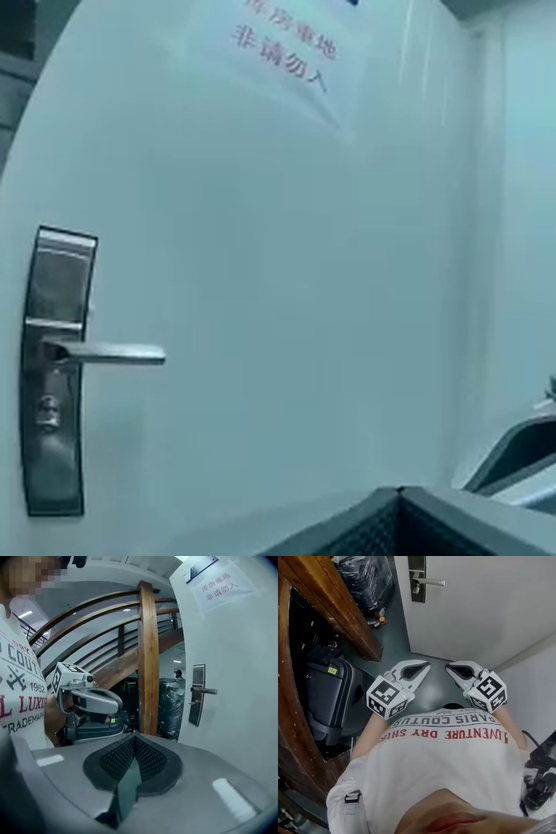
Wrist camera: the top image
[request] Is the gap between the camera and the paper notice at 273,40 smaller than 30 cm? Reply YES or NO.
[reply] NO.
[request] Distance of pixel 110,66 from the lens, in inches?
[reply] Somewhere near 18.3 in.
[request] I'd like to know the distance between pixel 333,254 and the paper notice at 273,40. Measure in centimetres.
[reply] It comes to 39.2 cm.
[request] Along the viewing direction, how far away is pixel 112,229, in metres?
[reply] 0.464 m.
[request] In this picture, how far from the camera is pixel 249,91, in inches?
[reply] I'd estimate 22.0 in.
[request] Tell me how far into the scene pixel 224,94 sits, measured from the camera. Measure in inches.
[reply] Looks like 21.2 in.
